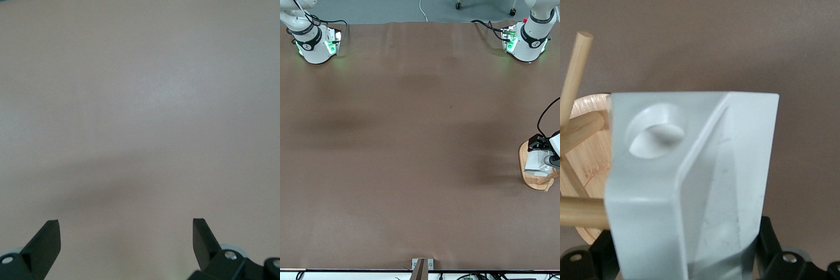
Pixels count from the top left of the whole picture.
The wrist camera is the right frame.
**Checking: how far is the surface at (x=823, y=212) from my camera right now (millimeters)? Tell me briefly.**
In this image, the depth of the surface at (x=823, y=212) is roughly 417 mm.

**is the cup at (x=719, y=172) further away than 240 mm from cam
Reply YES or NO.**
NO

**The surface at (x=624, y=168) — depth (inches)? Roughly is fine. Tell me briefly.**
The range from the camera to the surface at (x=624, y=168) is 4 in.

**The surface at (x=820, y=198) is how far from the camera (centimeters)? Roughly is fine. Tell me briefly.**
Measured from the camera, the surface at (x=820, y=198) is 41 cm away.

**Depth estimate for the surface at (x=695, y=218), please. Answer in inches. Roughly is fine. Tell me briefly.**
The z-distance from the camera to the surface at (x=695, y=218) is 4 in.

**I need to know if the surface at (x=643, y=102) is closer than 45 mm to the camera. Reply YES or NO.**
NO

